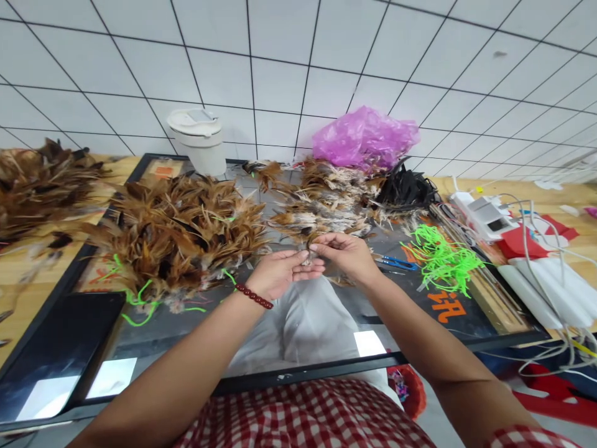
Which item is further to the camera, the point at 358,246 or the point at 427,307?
the point at 427,307

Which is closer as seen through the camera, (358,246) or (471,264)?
(358,246)

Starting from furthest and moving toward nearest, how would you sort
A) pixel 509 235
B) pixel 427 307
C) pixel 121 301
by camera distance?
pixel 509 235 > pixel 427 307 > pixel 121 301

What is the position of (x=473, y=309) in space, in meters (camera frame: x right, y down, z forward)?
(0.335, 0.217, 0.356)

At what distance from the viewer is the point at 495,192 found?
0.689 m

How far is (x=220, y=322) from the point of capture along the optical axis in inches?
9.43

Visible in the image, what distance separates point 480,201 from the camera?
0.524 m

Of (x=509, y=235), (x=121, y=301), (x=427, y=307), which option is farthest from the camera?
(x=509, y=235)

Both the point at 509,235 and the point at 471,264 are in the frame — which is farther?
the point at 509,235

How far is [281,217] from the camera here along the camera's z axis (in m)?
0.413

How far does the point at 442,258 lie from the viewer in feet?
1.326

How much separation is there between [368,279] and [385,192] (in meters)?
0.313

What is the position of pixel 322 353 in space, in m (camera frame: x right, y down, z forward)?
(0.048, 0.343, 0.384)

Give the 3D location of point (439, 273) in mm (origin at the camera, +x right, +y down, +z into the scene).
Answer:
(287, 133, 384)

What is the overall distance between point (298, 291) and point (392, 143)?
0.525 meters

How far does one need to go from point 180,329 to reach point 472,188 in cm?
93.2

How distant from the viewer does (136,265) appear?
1.001 feet

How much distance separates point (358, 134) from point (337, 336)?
539mm

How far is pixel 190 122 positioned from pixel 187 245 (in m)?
0.288

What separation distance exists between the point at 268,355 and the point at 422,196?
622mm

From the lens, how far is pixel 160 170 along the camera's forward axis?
0.485m

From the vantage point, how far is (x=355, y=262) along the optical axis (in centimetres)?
29.0

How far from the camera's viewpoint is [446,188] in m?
0.634
